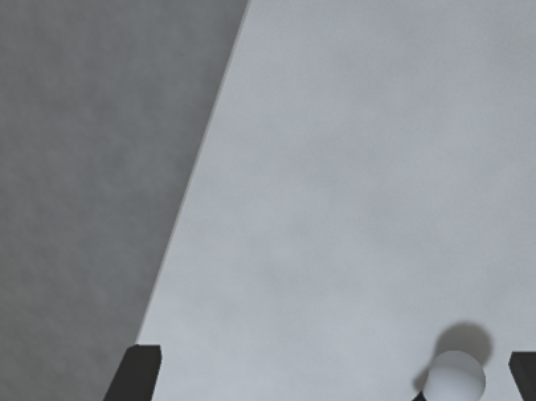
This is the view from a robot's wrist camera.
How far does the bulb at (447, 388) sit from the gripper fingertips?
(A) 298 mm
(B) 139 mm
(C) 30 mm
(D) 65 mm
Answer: B
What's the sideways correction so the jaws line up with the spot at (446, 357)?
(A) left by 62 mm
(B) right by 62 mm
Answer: B
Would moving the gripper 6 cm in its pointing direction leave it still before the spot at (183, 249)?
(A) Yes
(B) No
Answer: A
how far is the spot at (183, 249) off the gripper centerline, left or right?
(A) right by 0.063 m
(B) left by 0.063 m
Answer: B
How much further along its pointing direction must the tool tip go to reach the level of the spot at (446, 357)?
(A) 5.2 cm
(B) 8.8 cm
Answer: B
